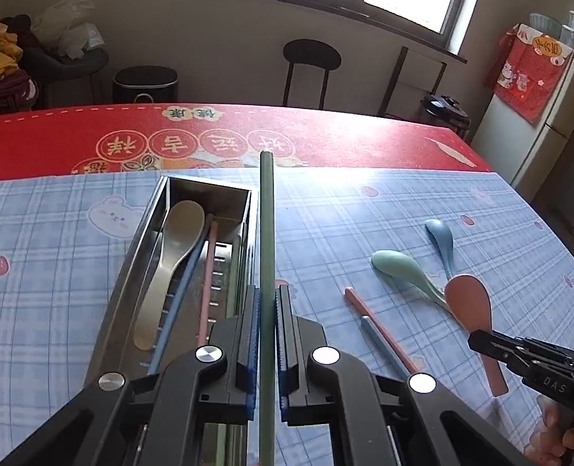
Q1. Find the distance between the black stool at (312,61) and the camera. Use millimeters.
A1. About 1149 mm from the camera.

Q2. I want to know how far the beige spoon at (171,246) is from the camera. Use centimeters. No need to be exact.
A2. 26 cm.

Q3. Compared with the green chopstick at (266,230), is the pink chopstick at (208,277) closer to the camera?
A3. No.

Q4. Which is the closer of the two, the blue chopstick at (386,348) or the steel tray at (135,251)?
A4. The steel tray is nearer.

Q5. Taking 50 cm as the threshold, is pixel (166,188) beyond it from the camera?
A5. No.

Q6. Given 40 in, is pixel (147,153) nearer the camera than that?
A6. Yes.

